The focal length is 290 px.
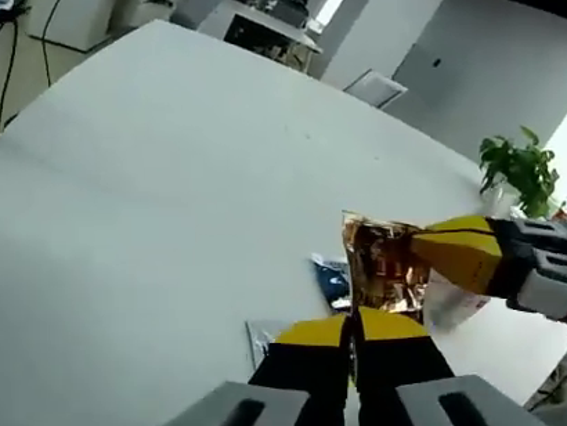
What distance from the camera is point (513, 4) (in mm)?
1868

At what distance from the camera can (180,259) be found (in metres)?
0.260

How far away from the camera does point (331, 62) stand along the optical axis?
257.5 cm

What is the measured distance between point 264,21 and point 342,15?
0.918 meters

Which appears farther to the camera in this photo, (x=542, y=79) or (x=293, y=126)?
(x=542, y=79)

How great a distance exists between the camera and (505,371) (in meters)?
0.287

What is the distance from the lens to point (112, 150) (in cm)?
31.1

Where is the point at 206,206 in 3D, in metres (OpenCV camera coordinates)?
(-0.088, -0.005, 0.325)

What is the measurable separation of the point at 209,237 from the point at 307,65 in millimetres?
2891

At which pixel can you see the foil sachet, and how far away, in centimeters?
[378,260], 14.5 centimeters

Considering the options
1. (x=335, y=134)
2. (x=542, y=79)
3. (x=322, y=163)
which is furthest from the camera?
(x=542, y=79)

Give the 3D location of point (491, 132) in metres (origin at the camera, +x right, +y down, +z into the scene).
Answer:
(1.983, -0.747, 2.213)

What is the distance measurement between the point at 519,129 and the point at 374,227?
2.843 meters

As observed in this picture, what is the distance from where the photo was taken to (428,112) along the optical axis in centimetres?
293.3

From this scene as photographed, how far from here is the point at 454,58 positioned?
2614 mm

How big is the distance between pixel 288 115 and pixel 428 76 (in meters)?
3.213

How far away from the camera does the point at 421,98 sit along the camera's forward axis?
303.9 centimetres

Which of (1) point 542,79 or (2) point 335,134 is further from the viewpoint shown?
(1) point 542,79
